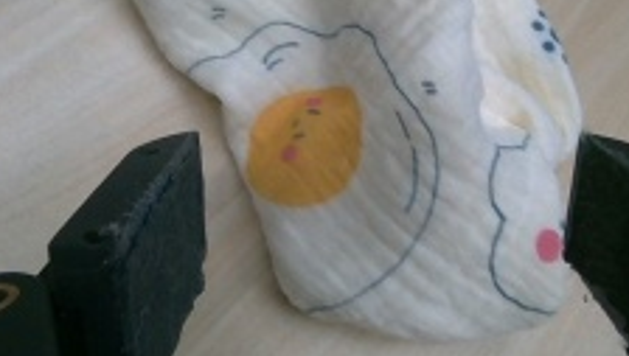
The printed cloth at (372,65) is at a depth of 5.6 in.
Seen from the camera, the point at (450,107) lies at a depth of 5.3 in.
Straight-line distance, the point at (512,65) to the printed cloth at (372,65): 2.0 in.
The straight-line distance between the point at (627,40) and the point at (377,65) is 6.0 in.
The distance from the camera to the point at (577,21) is 9.1 in.
The point at (374,51) has a depth from the camera of 5.6 in.
The point at (240,12) has a depth from the camera of 6.2 in.
